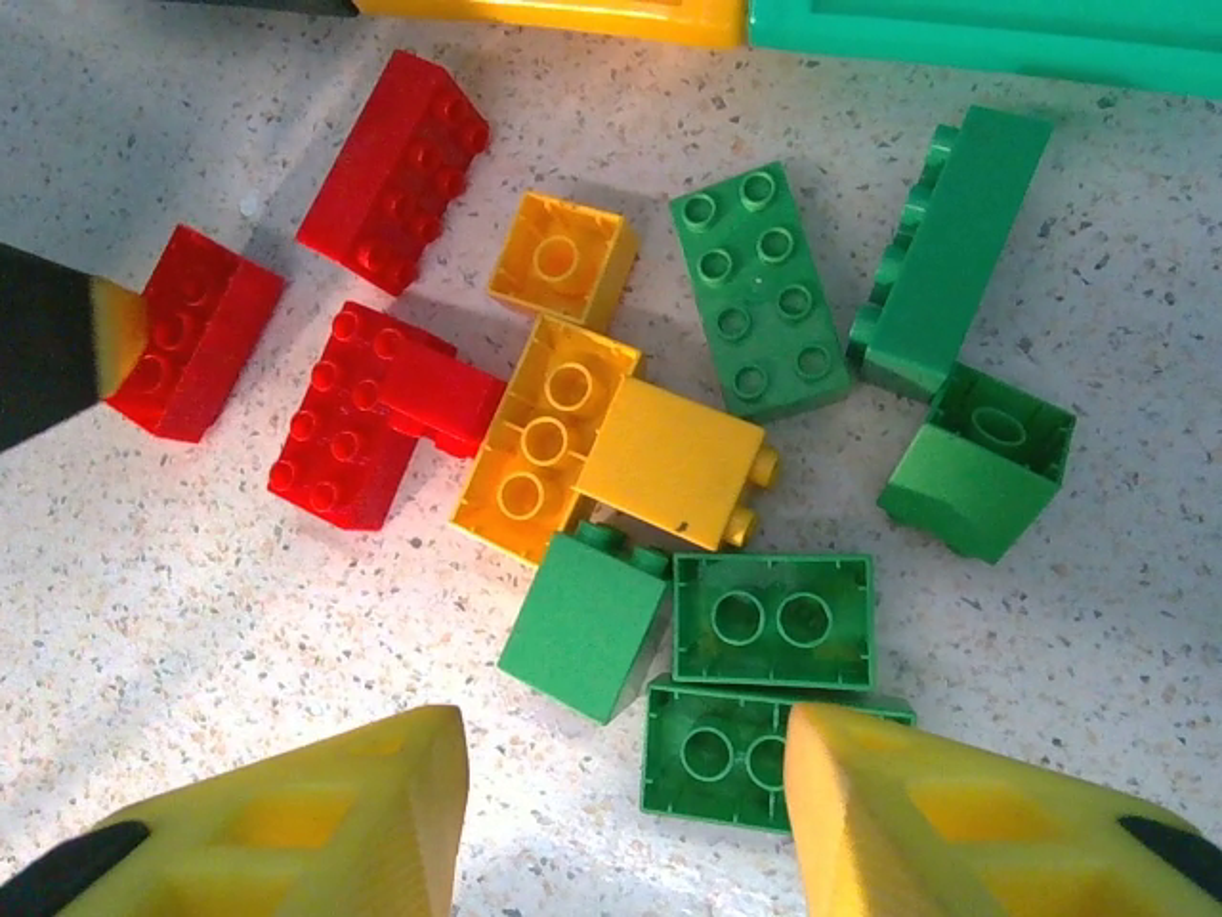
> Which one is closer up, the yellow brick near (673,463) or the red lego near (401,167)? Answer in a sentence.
Of the yellow brick near (673,463) and the red lego near (401,167), the lower depth value goes to the yellow brick.
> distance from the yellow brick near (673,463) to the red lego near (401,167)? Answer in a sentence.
Between the yellow brick near (673,463) and the red lego near (401,167), the distance is 120 mm.
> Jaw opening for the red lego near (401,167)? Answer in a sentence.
To grasp the red lego near (401,167), the gripper must open about 35 mm.
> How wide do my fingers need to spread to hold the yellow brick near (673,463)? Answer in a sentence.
The breadth of the yellow brick near (673,463) is about 38 mm.
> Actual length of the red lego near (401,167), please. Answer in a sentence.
In real life, the red lego near (401,167) is about 64 mm long.
